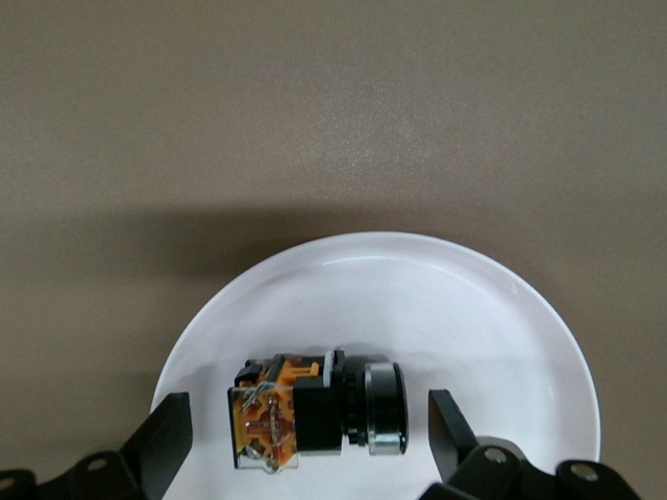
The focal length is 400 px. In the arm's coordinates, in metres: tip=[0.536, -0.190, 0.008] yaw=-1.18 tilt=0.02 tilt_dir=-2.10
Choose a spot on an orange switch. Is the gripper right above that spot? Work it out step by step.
Orange switch: pixel (313, 414)
Going straight down, the gripper lands at: (309, 398)
Gap right in the image ≈ 0.001 m
Gap up in the image ≈ 0.001 m
Image right, in the arm's axes = (cos(yaw), sin(yaw)) = (cos(-1.18), sin(-1.18)) = (0.381, -0.925)
Image up, in the arm's axes = (-sin(yaw), cos(yaw)) = (0.925, 0.381)
Move = gap right × image right + gap up × image up = 0.001 × (0.381, -0.925) + 0.001 × (0.925, 0.381) = (0.001, -0.001) m
New position = tip + move = (0.536, -0.190) + (0.001, -0.001) = (0.537, -0.191) m
Distance to move = √(0.001² + (-0.001)²) = 0.001 m
Lined up (within 0.02 m)? 0.001 < 0.02, so yes
